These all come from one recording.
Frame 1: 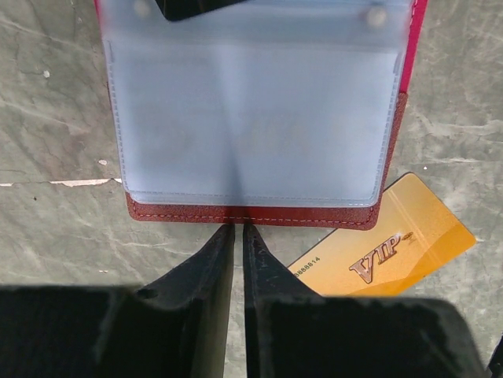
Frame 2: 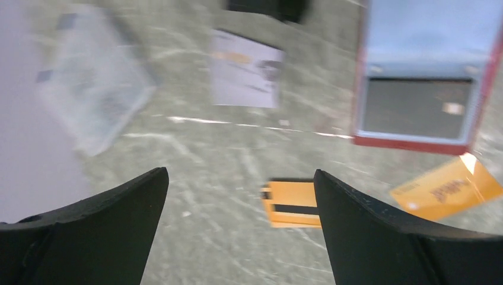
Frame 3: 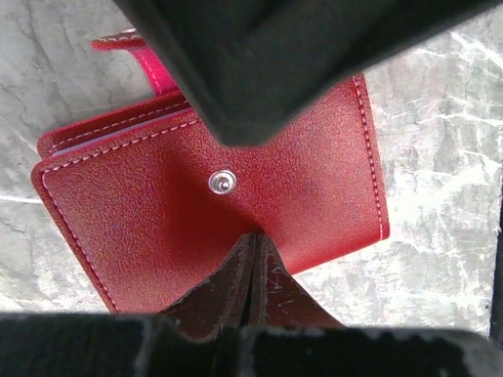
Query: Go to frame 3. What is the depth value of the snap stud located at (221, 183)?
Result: 13.6 centimetres
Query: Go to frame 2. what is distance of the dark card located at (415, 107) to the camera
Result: 24.7 centimetres
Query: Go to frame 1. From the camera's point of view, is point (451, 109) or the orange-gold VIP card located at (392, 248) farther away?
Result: the orange-gold VIP card located at (392, 248)
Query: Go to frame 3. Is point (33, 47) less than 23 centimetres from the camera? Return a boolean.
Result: true
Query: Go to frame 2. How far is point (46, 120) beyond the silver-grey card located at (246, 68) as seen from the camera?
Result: 17.3 centimetres
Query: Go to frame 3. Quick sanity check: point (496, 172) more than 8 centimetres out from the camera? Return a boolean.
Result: true
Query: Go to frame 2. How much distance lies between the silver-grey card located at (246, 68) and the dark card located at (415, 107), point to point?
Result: 18.1 centimetres
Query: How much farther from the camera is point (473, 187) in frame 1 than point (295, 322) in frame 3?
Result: 6.5 centimetres
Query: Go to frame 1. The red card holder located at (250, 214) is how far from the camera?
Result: 14.0 centimetres
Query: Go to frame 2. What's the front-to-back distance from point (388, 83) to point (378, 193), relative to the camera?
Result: 5.0 centimetres
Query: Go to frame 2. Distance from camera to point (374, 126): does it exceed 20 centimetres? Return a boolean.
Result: true
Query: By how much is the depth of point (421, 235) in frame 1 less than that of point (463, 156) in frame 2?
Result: 9.5 centimetres
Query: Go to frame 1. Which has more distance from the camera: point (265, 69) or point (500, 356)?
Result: point (500, 356)
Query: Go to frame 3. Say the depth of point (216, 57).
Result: 6.3 centimetres
